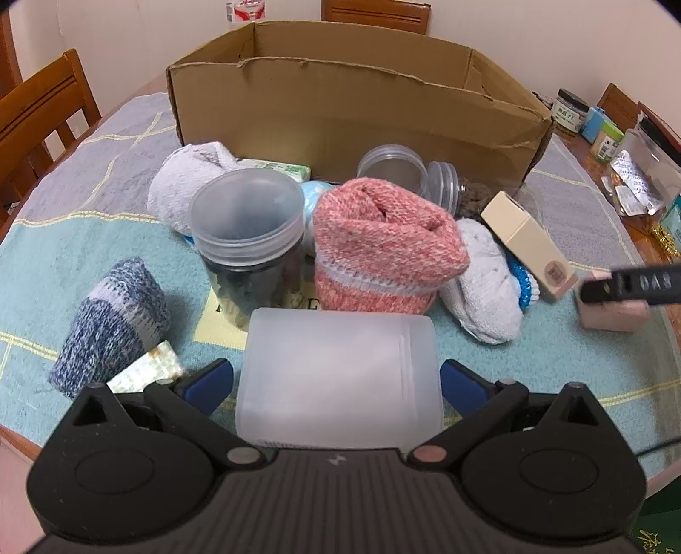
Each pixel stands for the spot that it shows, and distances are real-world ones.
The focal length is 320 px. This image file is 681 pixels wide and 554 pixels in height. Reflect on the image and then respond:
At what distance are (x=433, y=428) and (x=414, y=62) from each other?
40.2cm

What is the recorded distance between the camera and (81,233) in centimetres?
20.1

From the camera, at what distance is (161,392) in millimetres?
83

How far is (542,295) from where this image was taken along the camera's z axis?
20.3 cm

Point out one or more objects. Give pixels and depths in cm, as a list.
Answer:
- tilted beige box (528, 246): 16.4 cm
- open plastic jar (246, 230): 12.1 cm
- frosted white plastic container (338, 374): 11.8 cm
- blue-white sock (112, 324): 11.5 cm
- rolled pink knit sock (382, 246): 12.1 cm
- open cardboard box (348, 107): 18.8 cm

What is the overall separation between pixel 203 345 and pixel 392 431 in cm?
11.3

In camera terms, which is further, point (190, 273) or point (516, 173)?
point (516, 173)

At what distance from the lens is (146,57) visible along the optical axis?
0.91 m

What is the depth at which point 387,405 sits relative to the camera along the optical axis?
110 mm

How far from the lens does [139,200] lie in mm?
226

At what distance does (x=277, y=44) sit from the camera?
310mm

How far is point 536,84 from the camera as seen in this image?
924 millimetres

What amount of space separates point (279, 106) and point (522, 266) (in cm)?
19.3

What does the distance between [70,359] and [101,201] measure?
0.644 feet

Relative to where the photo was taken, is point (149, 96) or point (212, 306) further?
point (149, 96)

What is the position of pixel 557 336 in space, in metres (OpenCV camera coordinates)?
(0.156, 0.035, 0.184)

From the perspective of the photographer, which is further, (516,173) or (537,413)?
(516,173)

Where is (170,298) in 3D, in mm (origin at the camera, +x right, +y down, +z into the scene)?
(-105, 8, 180)
